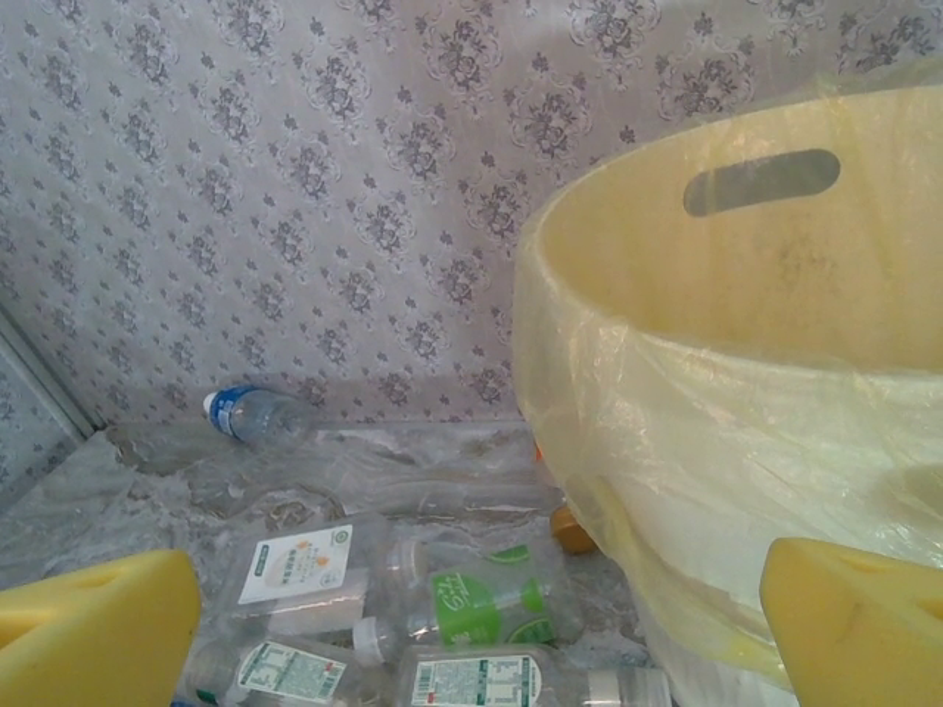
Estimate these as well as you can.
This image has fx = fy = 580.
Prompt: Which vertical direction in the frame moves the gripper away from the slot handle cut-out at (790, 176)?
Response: Down

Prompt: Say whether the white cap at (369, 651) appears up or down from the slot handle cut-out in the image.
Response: Down

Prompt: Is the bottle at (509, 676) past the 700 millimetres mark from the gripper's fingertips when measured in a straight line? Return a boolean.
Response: False

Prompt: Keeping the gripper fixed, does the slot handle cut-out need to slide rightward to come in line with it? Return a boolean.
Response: False

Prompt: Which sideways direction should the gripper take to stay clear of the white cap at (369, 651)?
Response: Right

